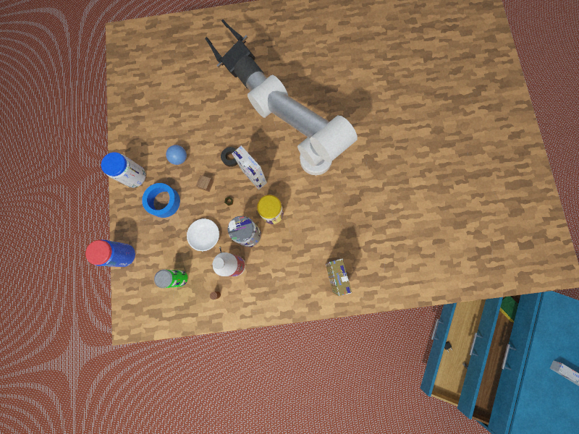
Looking at the point at [213, 3] and the point at [311, 158], what sits nearer the lens is the point at [311, 158].
In this image, the depth of the jar at pixel [244, 231] is roughly 36.1 inches.
From the viewpoint of this photo, the can at pixel [170, 278] is 36.2 inches away.
The camera's distance to the point at [96, 280] is greater than its distance to the point at [314, 103] by 33.3 inches.
